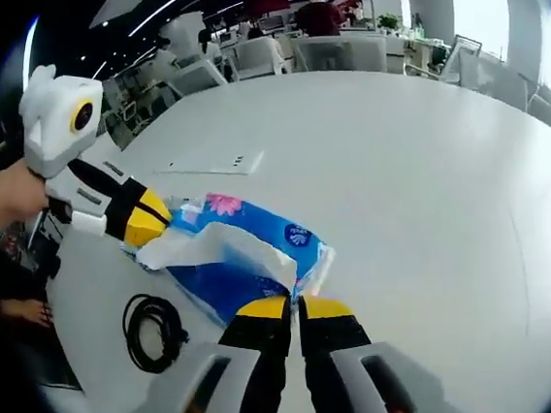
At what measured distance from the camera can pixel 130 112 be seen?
2.951 meters

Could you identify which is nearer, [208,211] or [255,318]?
[255,318]

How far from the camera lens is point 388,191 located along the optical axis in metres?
0.265

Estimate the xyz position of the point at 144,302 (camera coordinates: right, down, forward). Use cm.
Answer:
(-19.5, 14.1, 23.2)

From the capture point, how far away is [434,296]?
0.162 meters

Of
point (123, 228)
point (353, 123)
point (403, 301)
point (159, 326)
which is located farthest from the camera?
point (353, 123)

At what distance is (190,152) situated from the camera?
1.573 feet

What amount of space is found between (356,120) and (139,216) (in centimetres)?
43.0

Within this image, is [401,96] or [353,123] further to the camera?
[401,96]

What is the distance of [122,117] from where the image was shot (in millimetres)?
2881

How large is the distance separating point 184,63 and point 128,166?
2.272 m

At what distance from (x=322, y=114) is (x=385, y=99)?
0.650ft

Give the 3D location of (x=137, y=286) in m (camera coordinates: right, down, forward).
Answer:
(-0.232, 0.132, 0.266)

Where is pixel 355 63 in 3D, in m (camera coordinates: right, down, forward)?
(0.323, -0.597, 0.653)

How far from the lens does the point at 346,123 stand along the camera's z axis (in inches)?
15.56

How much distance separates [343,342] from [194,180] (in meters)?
0.397

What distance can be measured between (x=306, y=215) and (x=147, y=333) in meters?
0.292

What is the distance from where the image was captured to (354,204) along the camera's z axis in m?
0.267

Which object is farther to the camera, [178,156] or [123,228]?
[178,156]

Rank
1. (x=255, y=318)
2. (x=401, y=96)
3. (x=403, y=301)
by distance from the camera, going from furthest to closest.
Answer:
1. (x=401, y=96)
2. (x=403, y=301)
3. (x=255, y=318)

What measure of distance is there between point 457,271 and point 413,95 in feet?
1.719

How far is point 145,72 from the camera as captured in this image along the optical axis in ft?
8.302

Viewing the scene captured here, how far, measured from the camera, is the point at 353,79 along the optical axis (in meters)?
0.567
